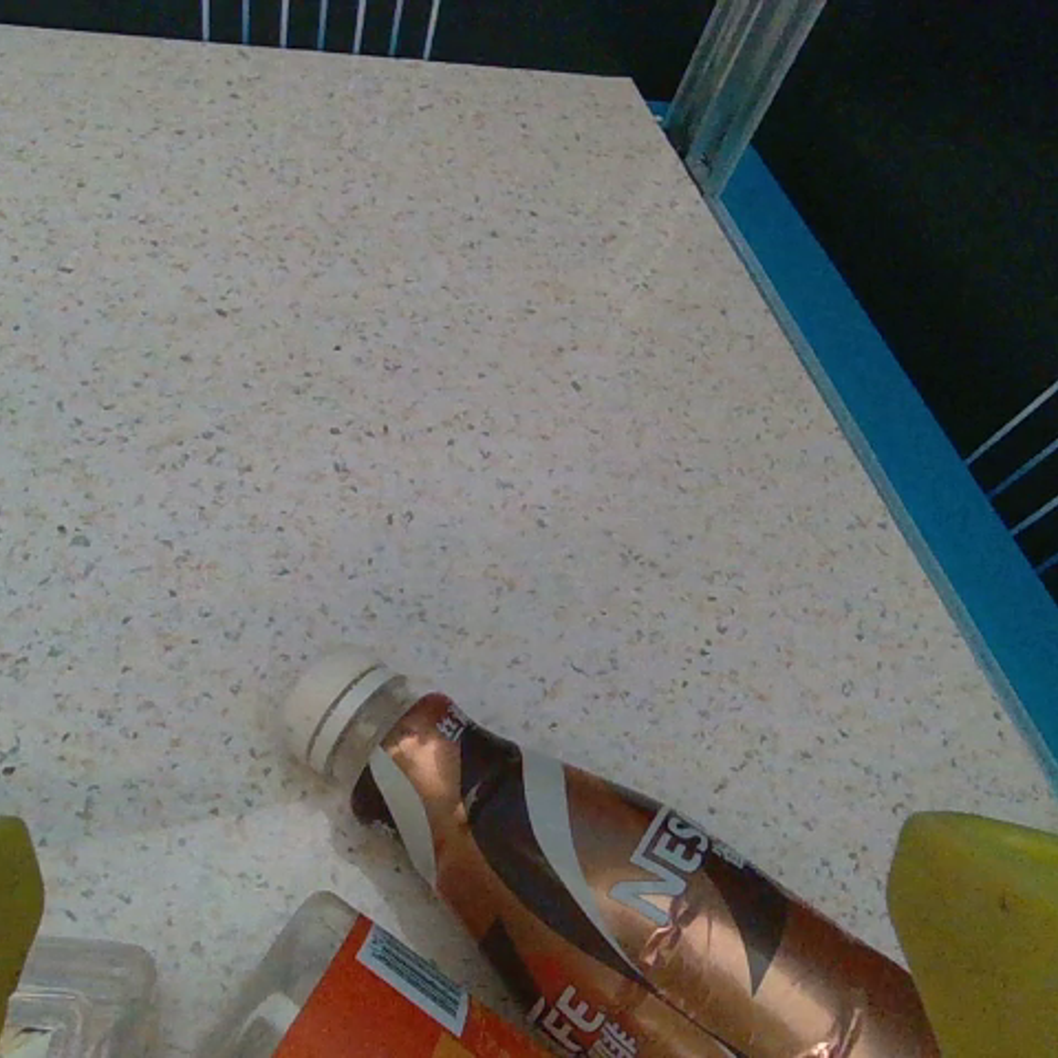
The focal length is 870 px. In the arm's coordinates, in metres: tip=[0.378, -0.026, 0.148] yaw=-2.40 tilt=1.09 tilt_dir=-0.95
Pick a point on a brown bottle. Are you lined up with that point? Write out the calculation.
Brown bottle: at (620, 884)
Where the gripper would land if lowered vertically: (362, 977)
Gap right in the image ≈ 0.053 m
Gap up in the image ≈ 0.019 m
Image right, in the arm's axes = (cos(yaw), sin(yaw)) = (cos(-2.40), sin(-2.40)) = (-0.737, -0.675)
Image up, in the arm's axes = (-sin(yaw), cos(yaw)) = (0.675, -0.737)
Move = gap right × image right + gap up × image up = 0.053 × (-0.737, -0.675) + 0.019 × (0.675, -0.737) = (-0.026, -0.050) m
New position = tip + move = (0.378, -0.026) + (-0.026, -0.050) = (0.352, -0.076) m
Length of the move = √((-0.026)² + (-0.050)²) = 0.056 m
Lined up (within 0.02 m)? 0.056 ≥ 0.02, so no
